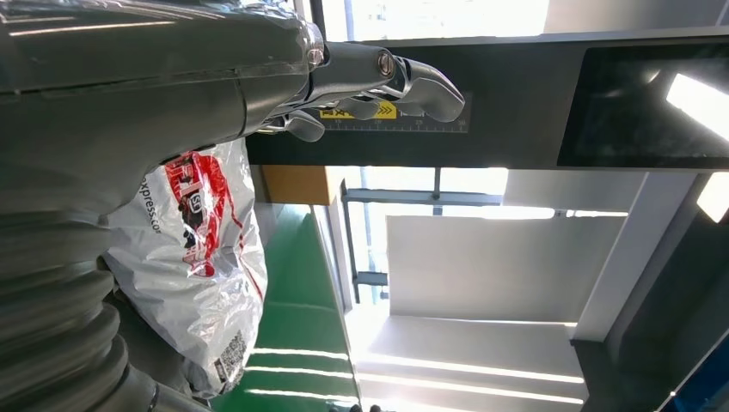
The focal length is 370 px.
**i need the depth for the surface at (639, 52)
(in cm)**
38.2 cm.

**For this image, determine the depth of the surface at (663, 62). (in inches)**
15.1 in.

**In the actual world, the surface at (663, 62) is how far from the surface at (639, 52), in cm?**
2.8 cm.

